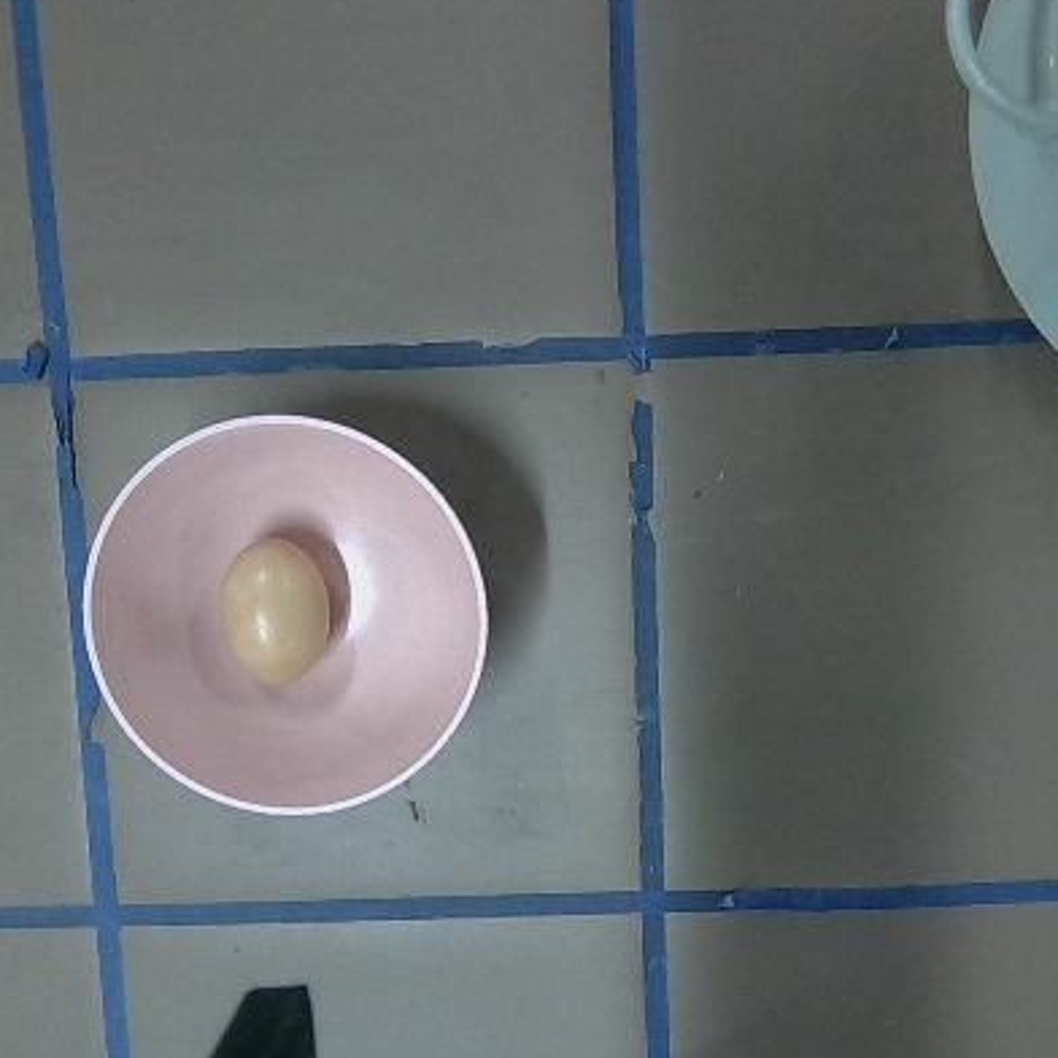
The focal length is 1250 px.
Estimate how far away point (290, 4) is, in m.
0.494
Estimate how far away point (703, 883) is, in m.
0.536
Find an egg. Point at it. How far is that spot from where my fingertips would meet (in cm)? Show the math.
Where the fingertips would meet: at (687, 1017), depth ~ 16.0 cm
Egg: at (273, 589), depth ~ 48.7 cm
Ahead = object depth - fingertip depth = 48.7 - 16.0 = 32.7 cm
Right of the fingertips ~ -13.5 cm
Down from the fingertips ~ -4.9 cm
Straight-line distance = sqrt(ahead**2 + right**2 + down**2) = sqrt(32.7**2 + (-13.5)**2 + (-4.9)**2) = 35.7 cm
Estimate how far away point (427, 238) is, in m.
0.505
